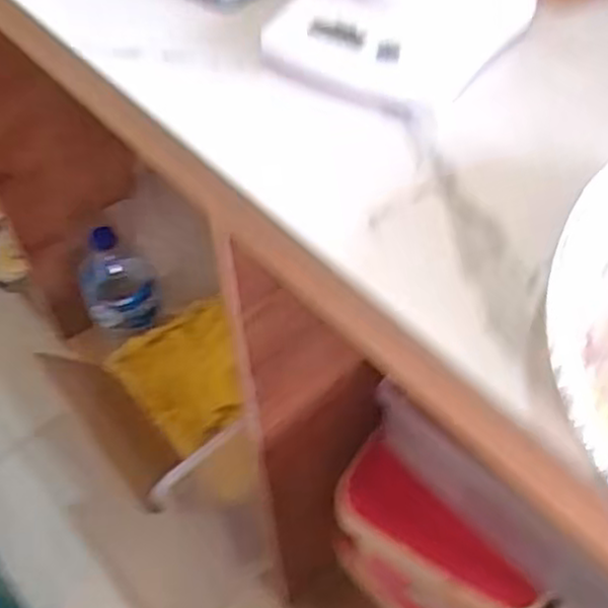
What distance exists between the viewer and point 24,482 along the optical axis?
1195 mm

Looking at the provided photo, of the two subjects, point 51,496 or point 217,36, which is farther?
point 51,496

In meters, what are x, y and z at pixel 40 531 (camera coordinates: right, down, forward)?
(-0.366, 0.316, 1.160)

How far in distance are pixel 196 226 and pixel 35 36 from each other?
1.735 feet

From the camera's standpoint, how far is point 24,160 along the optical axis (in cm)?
96.8

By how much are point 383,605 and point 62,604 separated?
450 millimetres

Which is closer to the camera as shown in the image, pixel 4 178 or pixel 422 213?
pixel 422 213

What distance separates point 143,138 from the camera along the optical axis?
0.448 m

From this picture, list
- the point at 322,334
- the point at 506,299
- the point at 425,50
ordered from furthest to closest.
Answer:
1. the point at 322,334
2. the point at 425,50
3. the point at 506,299

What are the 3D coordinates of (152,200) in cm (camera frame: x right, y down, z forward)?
(-19.4, -13.8, 100.7)

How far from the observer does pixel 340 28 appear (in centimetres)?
43.9

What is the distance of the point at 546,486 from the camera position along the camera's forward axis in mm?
326

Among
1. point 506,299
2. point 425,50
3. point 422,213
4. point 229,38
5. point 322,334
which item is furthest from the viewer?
point 322,334

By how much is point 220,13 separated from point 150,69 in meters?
0.062

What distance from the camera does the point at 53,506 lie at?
3.841ft

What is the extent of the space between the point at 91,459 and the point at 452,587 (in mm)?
658

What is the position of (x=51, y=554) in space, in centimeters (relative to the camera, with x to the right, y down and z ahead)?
(-34.4, 34.3, 114.2)

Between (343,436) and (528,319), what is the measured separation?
0.470 meters

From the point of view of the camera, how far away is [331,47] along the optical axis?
17.43 inches

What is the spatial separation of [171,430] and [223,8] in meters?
0.560

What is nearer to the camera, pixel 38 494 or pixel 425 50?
pixel 425 50

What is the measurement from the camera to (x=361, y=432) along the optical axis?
785 mm

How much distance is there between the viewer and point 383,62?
0.431 meters
